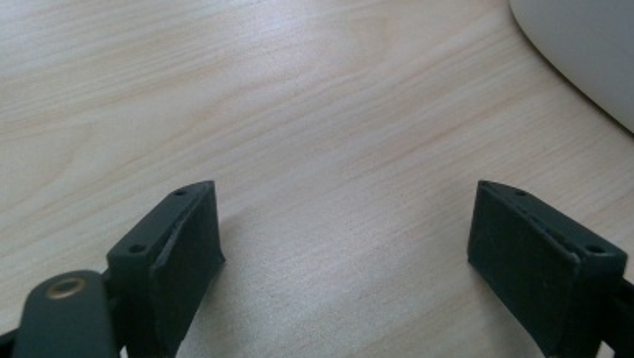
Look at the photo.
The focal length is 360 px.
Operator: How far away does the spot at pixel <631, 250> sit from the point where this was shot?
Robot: 12.5 cm
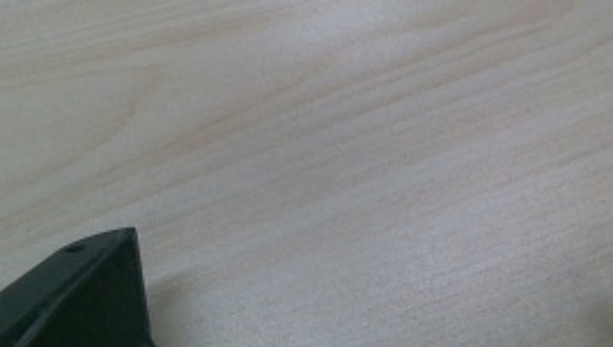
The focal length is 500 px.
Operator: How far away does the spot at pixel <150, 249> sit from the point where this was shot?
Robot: 12.6 cm
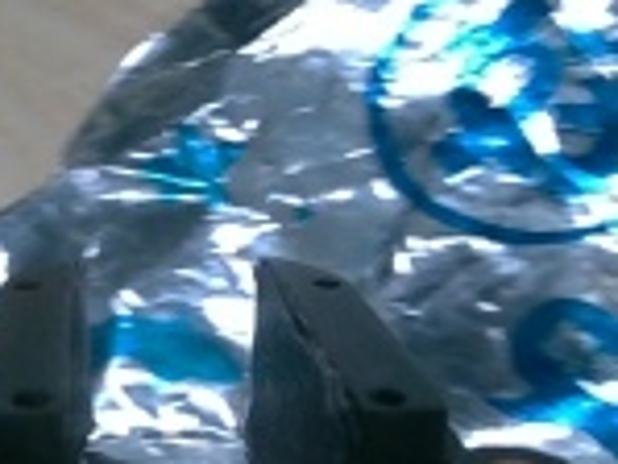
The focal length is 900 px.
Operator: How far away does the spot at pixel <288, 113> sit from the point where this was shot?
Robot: 12.5 cm
